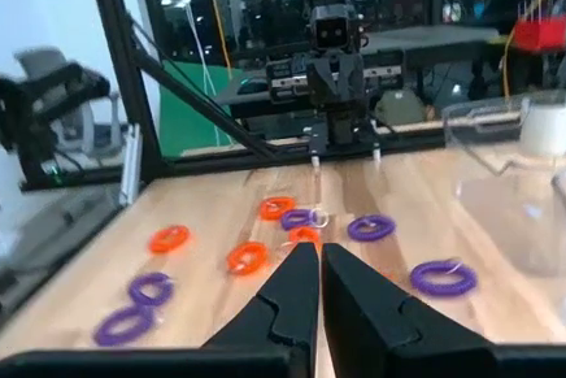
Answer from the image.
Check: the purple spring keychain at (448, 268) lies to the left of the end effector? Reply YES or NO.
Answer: NO
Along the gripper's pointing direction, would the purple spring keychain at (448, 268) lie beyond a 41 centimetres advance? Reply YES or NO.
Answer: NO
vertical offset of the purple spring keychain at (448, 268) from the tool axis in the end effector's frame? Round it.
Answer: down by 16 centimetres
